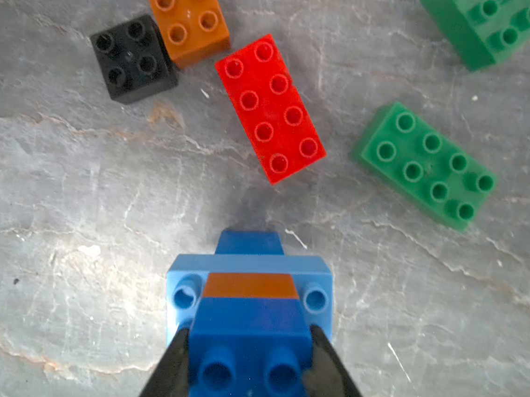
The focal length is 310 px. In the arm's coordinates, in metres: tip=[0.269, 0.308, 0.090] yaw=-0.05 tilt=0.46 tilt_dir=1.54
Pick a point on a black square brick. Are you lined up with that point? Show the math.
Black square brick: pixel (138, 67)
Spot straight below the gripper: (250, 341)
Gap right in the picture ≈ -0.055 m
Gap up in the picture ≈ 0.093 m
Picture right, in the arm's axes = (cos(yaw), sin(yaw)) = (cos(-0.05), sin(-0.05)) = (0.999, -0.050)
Picture up, in the arm's axes = (-sin(yaw), cos(yaw)) = (0.050, 0.999)
Move = gap right × picture right + gap up × picture up = -0.055 × (0.999, -0.050) + 0.093 × (0.050, 0.999) = (-0.050, 0.096) m
Goal = tip + move = (0.269, 0.308) + (-0.050, 0.096) = (0.219, 0.404) m
Length of the move = √((-0.050)² + 0.096²) = 0.108 m
Lined up (within 0.02 m)? 0.108 ≥ 0.02, so no
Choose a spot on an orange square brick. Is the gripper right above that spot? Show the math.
Orange square brick: pixel (184, 5)
Spot straight below the gripper: (250, 341)
Gap right in the picture ≈ -0.034 m
Gap up in the picture ≈ 0.122 m
Picture right, in the arm's axes = (cos(yaw), sin(yaw)) = (cos(-0.05), sin(-0.05)) = (0.999, -0.050)
Picture up, in the arm's axes = (-sin(yaw), cos(yaw)) = (0.050, 0.999)
Move = gap right × picture right + gap up × picture up = -0.034 × (0.999, -0.050) + 0.122 × (0.050, 0.999) = (-0.028, 0.124) m
Goal = tip + move = (0.269, 0.308) + (-0.028, 0.124) = (0.241, 0.432) m
Length of the move = √((-0.028)² + 0.124²) = 0.127 m
Lined up (within 0.02 m)? 0.127 ≥ 0.02, so no
